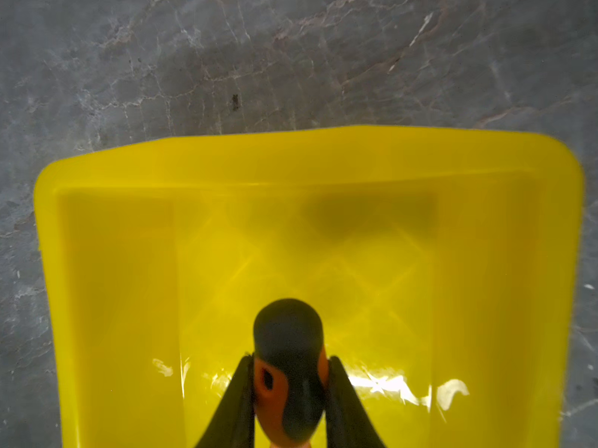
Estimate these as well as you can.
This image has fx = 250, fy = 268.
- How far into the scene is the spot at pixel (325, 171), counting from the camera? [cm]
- 8.3 cm
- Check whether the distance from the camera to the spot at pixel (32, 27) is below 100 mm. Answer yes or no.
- no
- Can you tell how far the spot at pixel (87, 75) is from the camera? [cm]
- 16.5 cm
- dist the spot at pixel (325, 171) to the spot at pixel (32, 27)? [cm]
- 23.4 cm
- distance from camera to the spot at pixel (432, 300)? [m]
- 0.143 m
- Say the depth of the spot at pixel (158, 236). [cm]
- 14.3 cm
